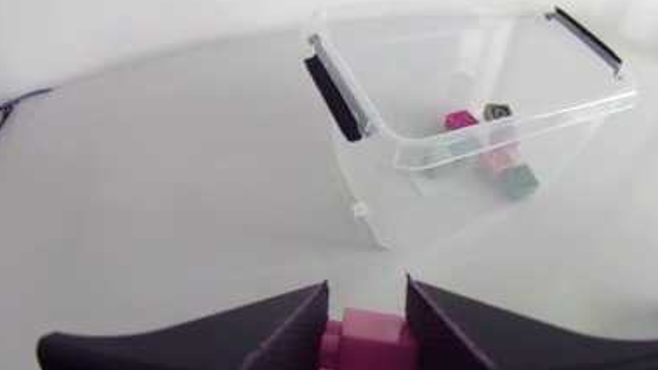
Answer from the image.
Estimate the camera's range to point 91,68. Approximately 23.1 inches.
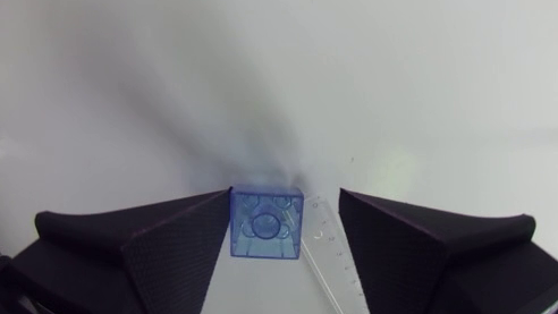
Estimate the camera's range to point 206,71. Approximately 5.0 inches.
